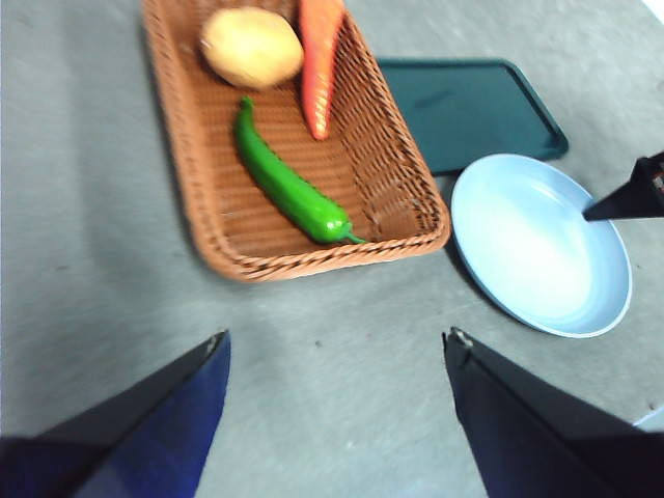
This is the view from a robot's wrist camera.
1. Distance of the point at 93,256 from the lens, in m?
0.324 m.
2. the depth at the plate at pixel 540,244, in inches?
18.9 in.
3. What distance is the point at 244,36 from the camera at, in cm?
38.4 cm.
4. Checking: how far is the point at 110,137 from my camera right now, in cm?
37.4 cm.
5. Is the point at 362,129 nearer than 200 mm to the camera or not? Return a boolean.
False
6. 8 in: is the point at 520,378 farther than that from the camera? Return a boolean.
False
